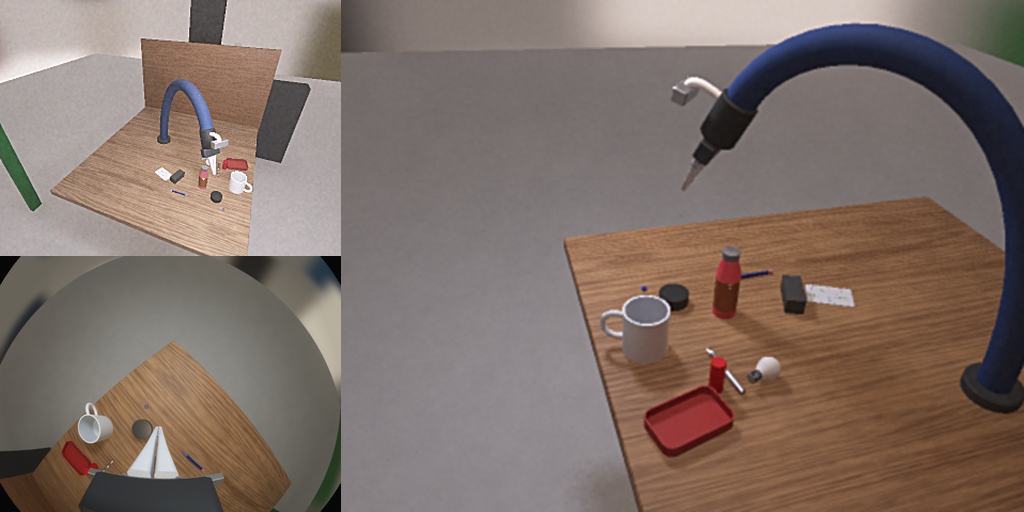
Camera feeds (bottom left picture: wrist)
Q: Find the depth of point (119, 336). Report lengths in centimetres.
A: roughly 118.6cm
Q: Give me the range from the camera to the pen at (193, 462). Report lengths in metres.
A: roughly 0.294m
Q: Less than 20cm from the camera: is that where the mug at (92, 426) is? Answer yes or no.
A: no
